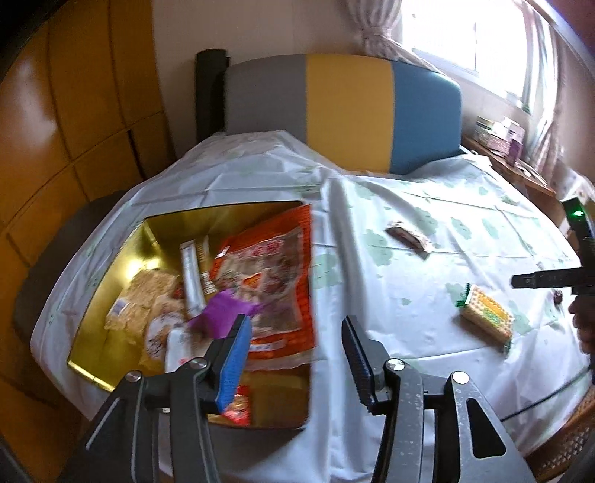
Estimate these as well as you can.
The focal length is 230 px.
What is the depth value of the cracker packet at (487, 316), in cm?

20

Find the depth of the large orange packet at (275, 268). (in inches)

10

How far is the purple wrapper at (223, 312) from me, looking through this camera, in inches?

7

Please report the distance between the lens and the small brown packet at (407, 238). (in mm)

317

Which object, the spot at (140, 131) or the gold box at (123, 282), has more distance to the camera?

spot at (140, 131)

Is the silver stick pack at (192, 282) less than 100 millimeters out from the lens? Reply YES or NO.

NO

